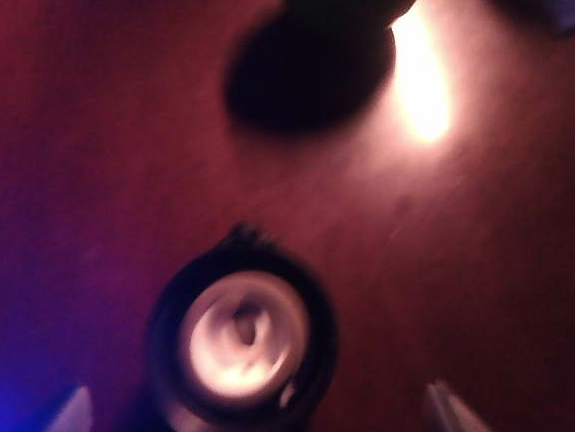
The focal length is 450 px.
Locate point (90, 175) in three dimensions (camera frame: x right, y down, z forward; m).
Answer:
(-0.096, -0.020, 0.224)

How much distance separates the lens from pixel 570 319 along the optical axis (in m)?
0.193

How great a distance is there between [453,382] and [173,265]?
128 millimetres

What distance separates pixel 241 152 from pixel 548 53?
0.606ft

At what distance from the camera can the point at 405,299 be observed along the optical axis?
197 millimetres

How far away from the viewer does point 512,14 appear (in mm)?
267

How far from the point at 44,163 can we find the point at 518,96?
0.814ft

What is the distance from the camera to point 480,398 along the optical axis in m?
0.180

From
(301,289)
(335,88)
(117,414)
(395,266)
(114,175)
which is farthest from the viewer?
(335,88)

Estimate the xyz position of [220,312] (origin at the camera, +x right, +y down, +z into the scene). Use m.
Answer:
(-0.023, 0.033, 0.155)

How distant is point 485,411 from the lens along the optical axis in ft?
0.584

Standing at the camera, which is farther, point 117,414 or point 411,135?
point 411,135

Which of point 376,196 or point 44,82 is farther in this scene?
point 44,82

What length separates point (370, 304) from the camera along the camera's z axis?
0.196 meters

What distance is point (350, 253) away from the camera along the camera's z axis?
20.6 centimetres

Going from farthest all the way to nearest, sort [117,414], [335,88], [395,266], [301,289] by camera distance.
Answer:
[335,88] > [395,266] > [117,414] > [301,289]

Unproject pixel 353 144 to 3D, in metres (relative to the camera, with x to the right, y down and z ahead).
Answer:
(0.034, -0.036, 0.230)

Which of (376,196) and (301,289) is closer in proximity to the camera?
(301,289)

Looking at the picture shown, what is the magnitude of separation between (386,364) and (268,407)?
6.4 centimetres

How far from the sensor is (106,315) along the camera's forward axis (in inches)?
7.68

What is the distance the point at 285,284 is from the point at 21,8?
24.3cm

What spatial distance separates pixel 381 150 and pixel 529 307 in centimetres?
9.9

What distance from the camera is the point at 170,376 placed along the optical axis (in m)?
0.144
